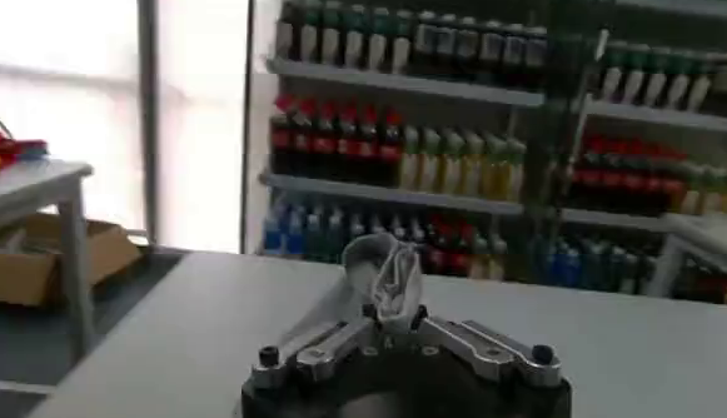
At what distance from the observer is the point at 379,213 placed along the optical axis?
1.562 m

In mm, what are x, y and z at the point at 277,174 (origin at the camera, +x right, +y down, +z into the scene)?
(-281, -112, 1351)

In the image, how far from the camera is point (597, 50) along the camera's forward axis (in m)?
1.101

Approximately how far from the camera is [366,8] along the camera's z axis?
1281 millimetres

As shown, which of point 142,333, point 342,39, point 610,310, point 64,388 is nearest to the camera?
point 64,388

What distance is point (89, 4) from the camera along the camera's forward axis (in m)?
1.794

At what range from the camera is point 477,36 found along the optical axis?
128.4 centimetres

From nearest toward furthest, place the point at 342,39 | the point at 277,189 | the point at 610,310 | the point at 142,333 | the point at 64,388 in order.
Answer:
the point at 64,388, the point at 142,333, the point at 610,310, the point at 342,39, the point at 277,189

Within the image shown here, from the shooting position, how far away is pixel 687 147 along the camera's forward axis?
5.507 feet

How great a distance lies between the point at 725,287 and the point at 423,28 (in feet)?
4.643

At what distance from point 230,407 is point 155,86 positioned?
1864mm

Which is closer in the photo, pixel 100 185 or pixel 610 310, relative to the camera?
pixel 610 310

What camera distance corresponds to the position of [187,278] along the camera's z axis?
1.783 feet

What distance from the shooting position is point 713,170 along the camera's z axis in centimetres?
137.8

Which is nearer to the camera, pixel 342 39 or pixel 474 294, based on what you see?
pixel 474 294

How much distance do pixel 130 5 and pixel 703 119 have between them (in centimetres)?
224.7

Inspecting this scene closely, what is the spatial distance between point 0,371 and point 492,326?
1.612 meters

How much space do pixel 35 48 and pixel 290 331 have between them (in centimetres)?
213.7

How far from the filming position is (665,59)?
1300mm

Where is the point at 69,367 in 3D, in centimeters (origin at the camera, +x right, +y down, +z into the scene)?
(-98.5, 53.0, 138.2)

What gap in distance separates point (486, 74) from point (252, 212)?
0.878 meters

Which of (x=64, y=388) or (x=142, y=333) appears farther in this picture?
(x=142, y=333)

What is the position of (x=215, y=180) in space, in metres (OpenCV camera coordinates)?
(-0.712, -0.136, 2.000)
